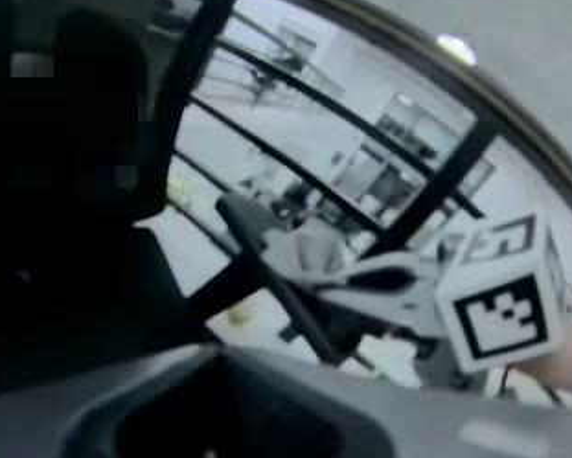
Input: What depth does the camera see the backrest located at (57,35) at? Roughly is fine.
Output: The backrest located at (57,35) has a depth from the camera of 20 cm.
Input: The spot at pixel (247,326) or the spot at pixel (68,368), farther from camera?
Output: From the camera's viewpoint, the farther of the spot at pixel (247,326) and the spot at pixel (68,368) is the spot at pixel (247,326).
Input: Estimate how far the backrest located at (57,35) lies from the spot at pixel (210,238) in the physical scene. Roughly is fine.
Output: The spot at pixel (210,238) and the backrest located at (57,35) are 72 cm apart.
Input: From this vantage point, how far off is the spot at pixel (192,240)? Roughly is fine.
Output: The spot at pixel (192,240) lies at roughly 89 cm from the camera.
